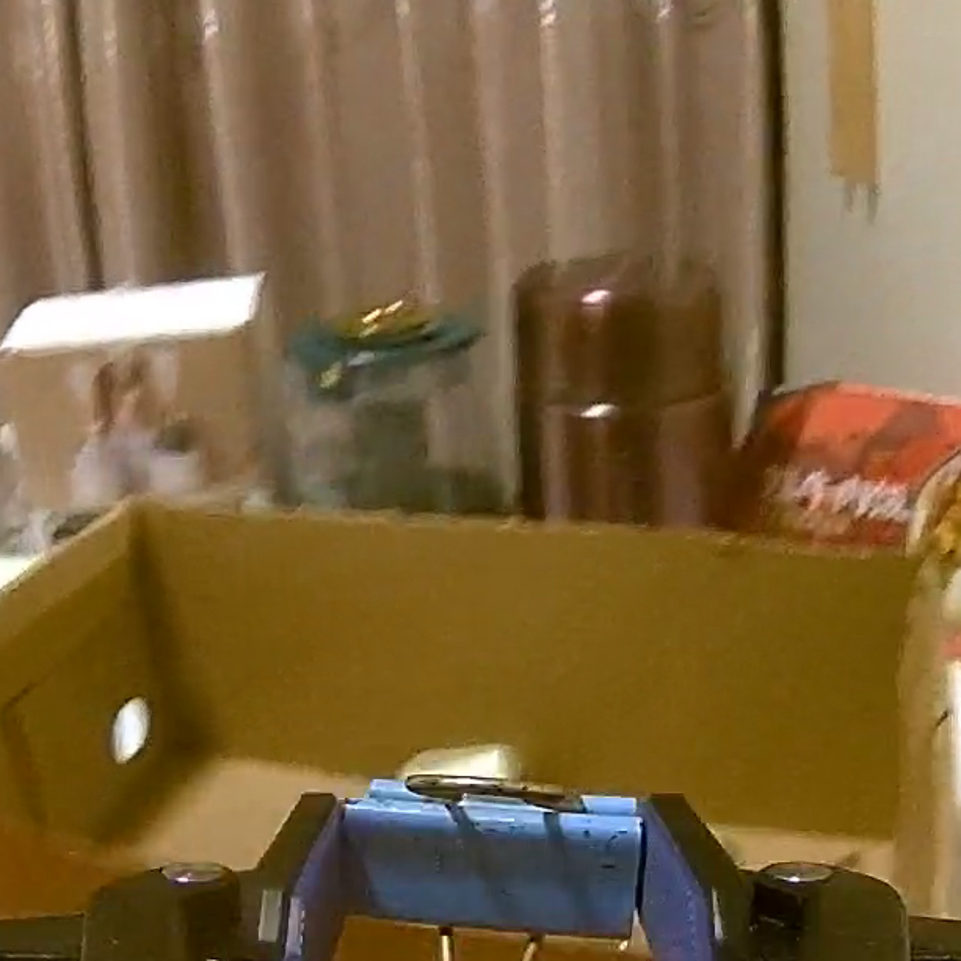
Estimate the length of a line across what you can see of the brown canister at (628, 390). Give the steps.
Physical size ≈ 10.5 cm
Edges: (518, 395), (728, 387)
Size in pixels = √((728 - 518)² + (395 - 387)²) = 210 px
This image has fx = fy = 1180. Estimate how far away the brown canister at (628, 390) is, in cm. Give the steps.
Distance = focal length · physical size / size in pixels = 1180 · 10.5 / 210 = 59.0 cm
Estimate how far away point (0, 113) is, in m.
1.441
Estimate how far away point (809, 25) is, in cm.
112.5
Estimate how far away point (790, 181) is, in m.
1.330
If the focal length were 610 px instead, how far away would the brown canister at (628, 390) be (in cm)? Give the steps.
Distance = focal length · physical size / size in pixels = 610 · 10.5 / 210 = 30.5 cm
